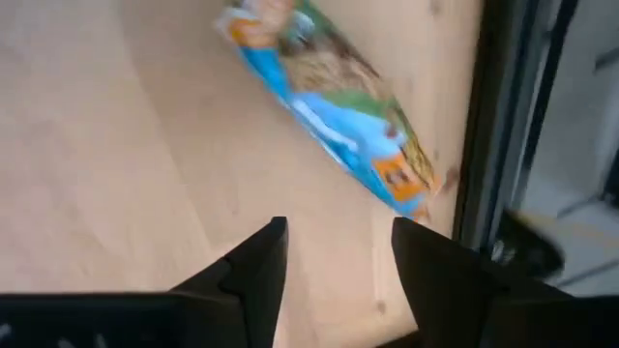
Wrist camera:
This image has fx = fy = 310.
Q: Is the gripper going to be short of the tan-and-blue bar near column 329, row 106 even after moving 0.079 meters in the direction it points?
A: no
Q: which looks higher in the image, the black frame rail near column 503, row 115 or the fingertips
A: the black frame rail near column 503, row 115
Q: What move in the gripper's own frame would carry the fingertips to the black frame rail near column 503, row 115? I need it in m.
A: right: 0.091, up: 0.027, forward: 0.069
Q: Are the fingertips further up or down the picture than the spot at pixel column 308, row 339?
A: up
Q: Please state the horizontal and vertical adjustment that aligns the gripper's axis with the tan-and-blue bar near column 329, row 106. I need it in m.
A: left: 0.002, up: 0.036
